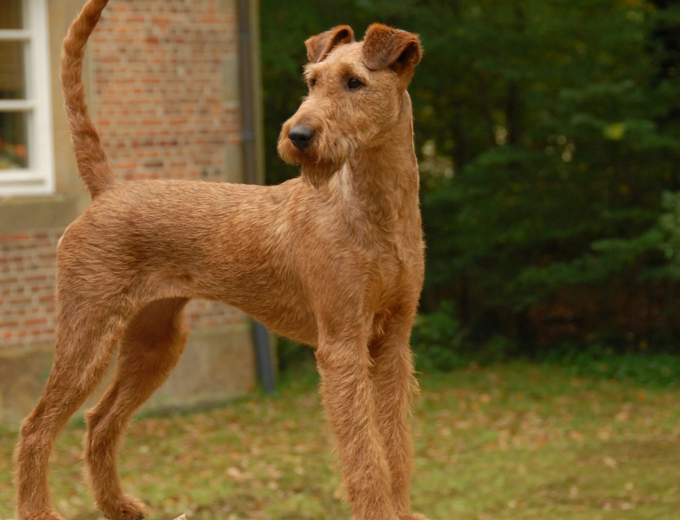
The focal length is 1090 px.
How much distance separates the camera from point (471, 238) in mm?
12647

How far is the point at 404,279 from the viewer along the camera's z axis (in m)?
3.89

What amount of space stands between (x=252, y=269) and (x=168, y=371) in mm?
725

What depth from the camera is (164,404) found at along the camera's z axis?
33.5 feet

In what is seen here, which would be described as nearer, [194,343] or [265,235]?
[265,235]

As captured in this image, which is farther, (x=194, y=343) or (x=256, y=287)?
(x=194, y=343)

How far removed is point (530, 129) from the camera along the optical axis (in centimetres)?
1345

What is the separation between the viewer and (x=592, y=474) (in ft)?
26.3

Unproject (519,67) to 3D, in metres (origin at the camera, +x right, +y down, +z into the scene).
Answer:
(2.01, -2.16, 12.20)

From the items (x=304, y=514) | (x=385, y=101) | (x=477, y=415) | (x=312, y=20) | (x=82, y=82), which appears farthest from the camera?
(x=312, y=20)

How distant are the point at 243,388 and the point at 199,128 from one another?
2602 millimetres

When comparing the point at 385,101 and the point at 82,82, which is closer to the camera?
the point at 385,101

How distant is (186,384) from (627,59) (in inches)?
232

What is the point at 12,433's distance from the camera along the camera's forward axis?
30.4ft

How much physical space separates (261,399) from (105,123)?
3.06 m

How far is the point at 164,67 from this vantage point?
10.2 meters

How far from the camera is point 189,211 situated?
4.19 meters

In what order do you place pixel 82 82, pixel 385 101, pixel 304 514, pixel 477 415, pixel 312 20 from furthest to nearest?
pixel 312 20 > pixel 477 415 > pixel 304 514 > pixel 82 82 > pixel 385 101

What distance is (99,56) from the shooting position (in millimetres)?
9781

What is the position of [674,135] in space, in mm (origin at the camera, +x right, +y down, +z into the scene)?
(3572, -1336, 11695)

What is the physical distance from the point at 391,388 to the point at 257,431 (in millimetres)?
5733

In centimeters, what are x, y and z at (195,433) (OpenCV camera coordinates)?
(-127, 153, 952)

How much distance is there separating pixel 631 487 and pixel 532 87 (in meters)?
6.43
